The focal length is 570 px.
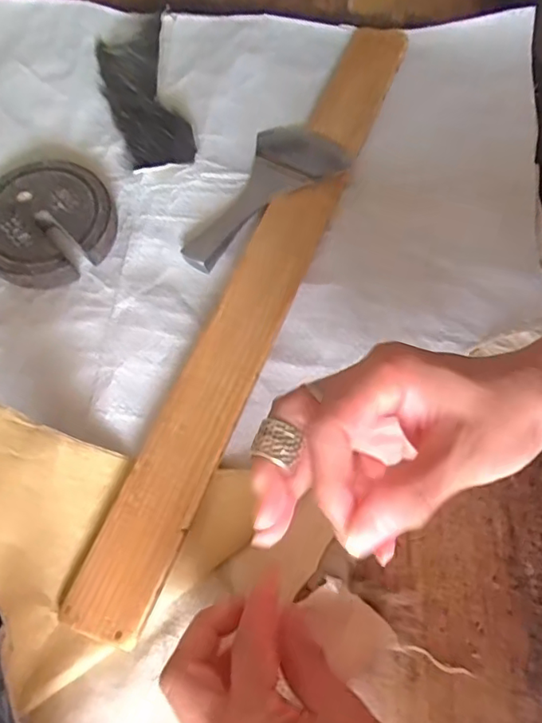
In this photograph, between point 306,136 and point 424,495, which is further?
point 306,136

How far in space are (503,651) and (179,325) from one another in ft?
0.901

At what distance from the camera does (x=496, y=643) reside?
0.317 meters

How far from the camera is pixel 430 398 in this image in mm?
235

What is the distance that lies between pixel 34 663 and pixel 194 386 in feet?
0.555

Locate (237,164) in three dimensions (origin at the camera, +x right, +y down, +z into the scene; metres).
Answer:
(-0.026, -0.150, 0.433)

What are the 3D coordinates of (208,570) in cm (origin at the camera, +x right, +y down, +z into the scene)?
(-3.6, 11.9, 32.2)

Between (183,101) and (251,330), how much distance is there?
8.42 inches

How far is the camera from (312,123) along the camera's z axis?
0.438 m

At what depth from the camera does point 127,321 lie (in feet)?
1.258

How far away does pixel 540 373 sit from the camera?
248 mm

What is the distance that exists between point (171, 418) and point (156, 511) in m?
0.056

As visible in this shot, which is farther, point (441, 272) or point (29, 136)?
point (29, 136)

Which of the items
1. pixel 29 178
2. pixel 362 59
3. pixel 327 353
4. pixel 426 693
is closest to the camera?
pixel 426 693

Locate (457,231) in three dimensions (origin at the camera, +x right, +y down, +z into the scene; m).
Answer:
(0.133, -0.092, 0.401)

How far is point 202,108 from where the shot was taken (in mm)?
448

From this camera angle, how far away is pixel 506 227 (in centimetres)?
40.5

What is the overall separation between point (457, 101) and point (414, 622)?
38.8 centimetres

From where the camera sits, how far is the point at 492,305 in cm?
38.0

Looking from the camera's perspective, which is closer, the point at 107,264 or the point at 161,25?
the point at 107,264

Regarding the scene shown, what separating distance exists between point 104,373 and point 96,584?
130mm

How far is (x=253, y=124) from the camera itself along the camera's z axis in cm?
44.6

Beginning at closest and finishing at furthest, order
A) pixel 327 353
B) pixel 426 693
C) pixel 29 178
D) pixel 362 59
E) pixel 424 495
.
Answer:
pixel 424 495, pixel 426 693, pixel 327 353, pixel 29 178, pixel 362 59
